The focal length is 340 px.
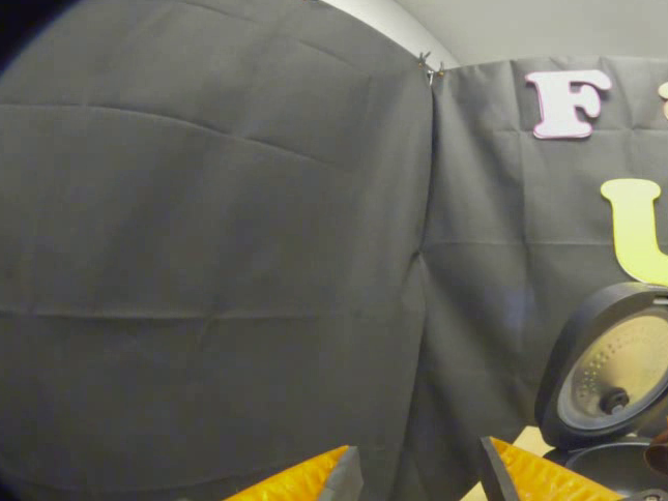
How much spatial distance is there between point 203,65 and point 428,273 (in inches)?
34.95

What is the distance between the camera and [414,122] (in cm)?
105.1

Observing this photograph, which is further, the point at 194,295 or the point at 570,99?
the point at 570,99

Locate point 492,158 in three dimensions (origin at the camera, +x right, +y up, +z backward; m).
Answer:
(0.476, 0.339, -0.912)

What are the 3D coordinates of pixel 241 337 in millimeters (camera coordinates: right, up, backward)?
(-190, -188, -618)

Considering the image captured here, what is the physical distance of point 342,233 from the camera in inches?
31.78

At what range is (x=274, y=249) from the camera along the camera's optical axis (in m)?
0.69

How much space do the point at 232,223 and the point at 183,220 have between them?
10.3 centimetres

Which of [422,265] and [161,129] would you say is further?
[422,265]

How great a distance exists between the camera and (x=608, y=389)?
0.892ft

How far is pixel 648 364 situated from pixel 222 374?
708mm

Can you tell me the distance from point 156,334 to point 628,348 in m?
0.72

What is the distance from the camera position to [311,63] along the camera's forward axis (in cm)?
80.5

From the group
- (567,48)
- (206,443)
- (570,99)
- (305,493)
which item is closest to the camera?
(305,493)

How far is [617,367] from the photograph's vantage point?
265 mm

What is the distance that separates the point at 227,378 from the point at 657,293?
0.70 metres

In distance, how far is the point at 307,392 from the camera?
672mm

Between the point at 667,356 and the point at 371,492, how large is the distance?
2.797 ft

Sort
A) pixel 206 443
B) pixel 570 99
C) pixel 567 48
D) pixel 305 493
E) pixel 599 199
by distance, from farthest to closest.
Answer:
1. pixel 567 48
2. pixel 570 99
3. pixel 599 199
4. pixel 206 443
5. pixel 305 493

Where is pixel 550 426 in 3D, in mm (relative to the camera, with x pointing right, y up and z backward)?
(261, -256, -293)

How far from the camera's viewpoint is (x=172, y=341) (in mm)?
536

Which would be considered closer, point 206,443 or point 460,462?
point 206,443

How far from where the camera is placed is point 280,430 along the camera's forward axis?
0.61 m
